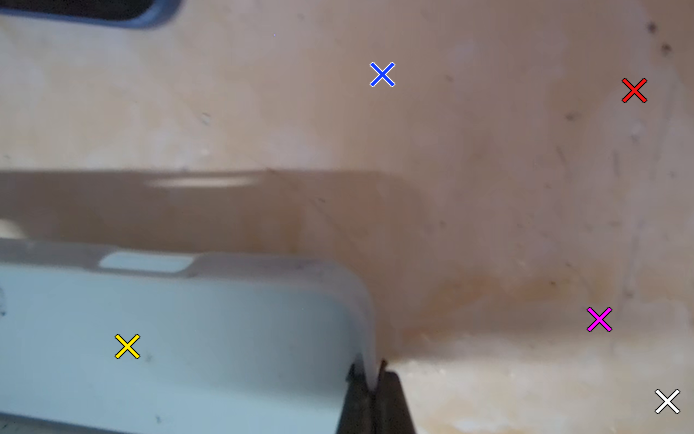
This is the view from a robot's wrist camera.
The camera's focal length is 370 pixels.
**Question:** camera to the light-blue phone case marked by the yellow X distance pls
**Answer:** 11.5 cm

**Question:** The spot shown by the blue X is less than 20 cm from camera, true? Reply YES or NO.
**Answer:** YES

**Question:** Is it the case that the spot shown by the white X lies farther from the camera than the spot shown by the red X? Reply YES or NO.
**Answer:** YES

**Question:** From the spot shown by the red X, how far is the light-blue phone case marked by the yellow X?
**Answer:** 14.8 cm

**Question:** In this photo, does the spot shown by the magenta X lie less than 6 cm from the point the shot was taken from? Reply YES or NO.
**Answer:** NO

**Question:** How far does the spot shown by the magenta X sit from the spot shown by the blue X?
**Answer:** 8.4 cm

